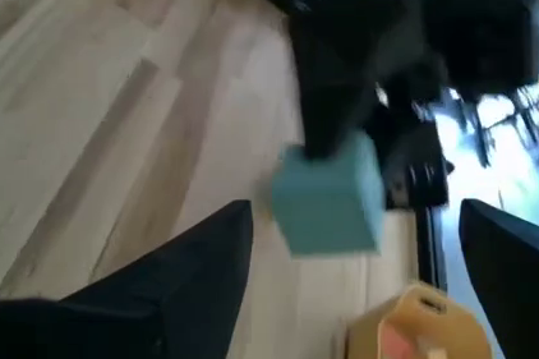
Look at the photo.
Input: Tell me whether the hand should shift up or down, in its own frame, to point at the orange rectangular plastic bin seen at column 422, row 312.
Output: down
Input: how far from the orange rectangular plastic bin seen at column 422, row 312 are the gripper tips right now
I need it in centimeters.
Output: 34.9 cm
